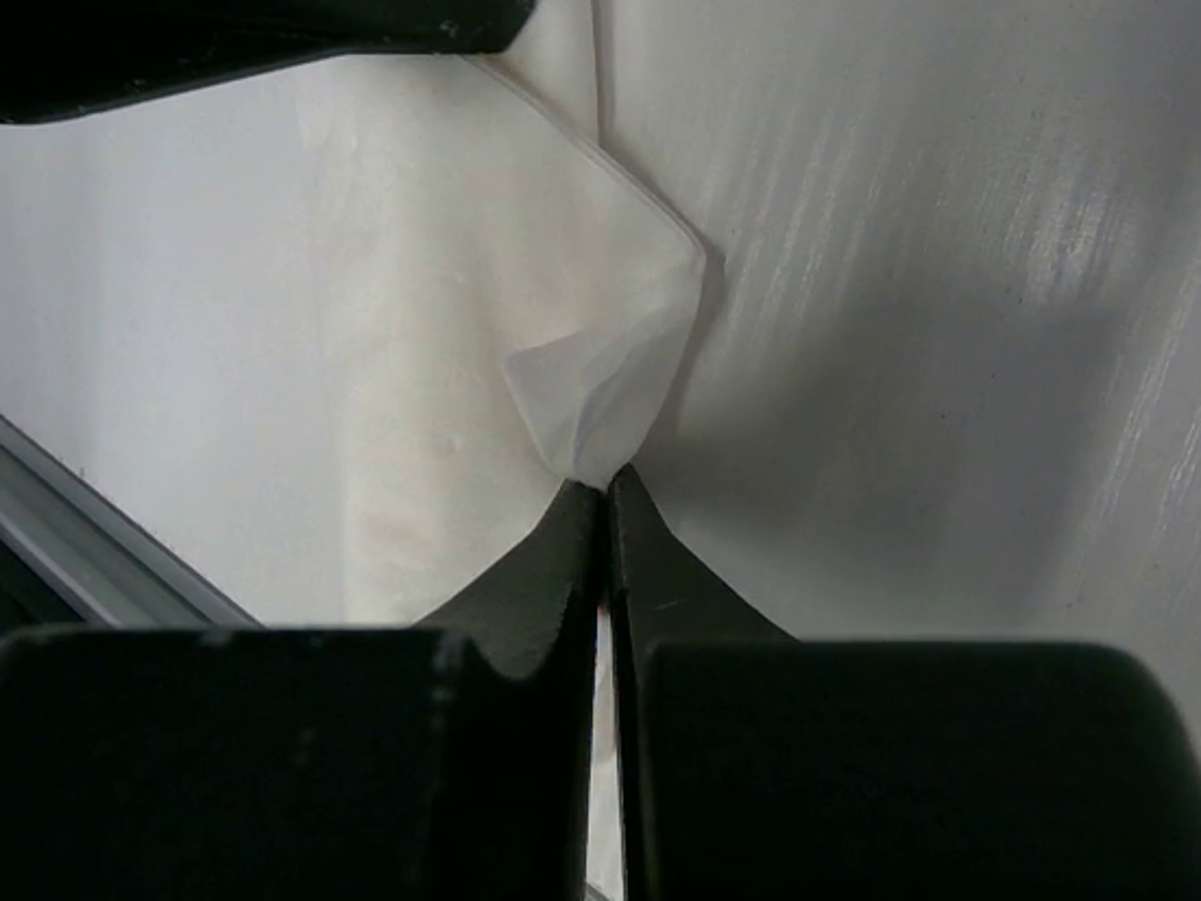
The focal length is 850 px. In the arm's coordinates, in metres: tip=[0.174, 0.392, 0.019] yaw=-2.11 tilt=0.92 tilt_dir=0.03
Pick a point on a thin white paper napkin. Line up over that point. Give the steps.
Thin white paper napkin: at (465, 291)
Going straight down, the gripper lands at: (601, 465)
Gap right in the image ~ -0.031 m
Gap up in the image ~ 0.030 m
Image right, in the arm's axes = (cos(yaw), sin(yaw)) = (cos(-2.11), sin(-2.11)) = (-0.513, -0.858)
Image up, in the arm's axes = (-sin(yaw), cos(yaw)) = (0.858, -0.513)
Move = gap right * image right + gap up * image up = -0.031 * (-0.513, -0.858) + 0.030 * (0.858, -0.513) = (0.042, 0.011) m
New position = tip + move = (0.174, 0.392) + (0.042, 0.011) = (0.216, 0.403) m
Length of the move = sqrt(0.042**2 + 0.011**2) = 0.043 m
Already lined up (within 0.02 m)? 0.043 >= 0.02, so no
